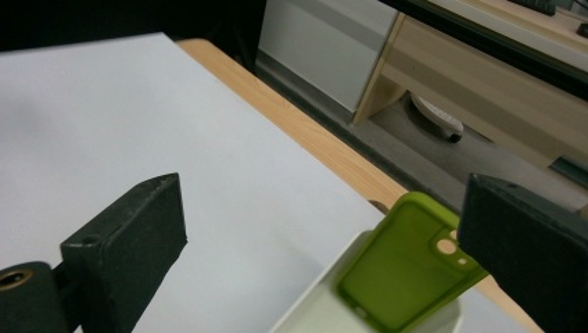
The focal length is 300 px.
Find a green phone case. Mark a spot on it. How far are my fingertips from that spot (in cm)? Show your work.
Where the fingertips would meet: at (317, 183), depth ≈ 11.2 cm
Green phone case: at (411, 271), depth ≈ 24.7 cm
Ahead = object depth - fingertip depth = 24.7 - 11.2 = 13.5 cm
Right of the fingertips ≈ 8.8 cm
Down from the fingertips ≈ 8.0 cm
Total distance = √(ahead² + right² + down²) = √(13.5² + 8.8² + 8.0²) = 18.0 cm
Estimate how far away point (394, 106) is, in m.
1.96
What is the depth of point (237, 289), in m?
0.29
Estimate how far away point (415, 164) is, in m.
1.57
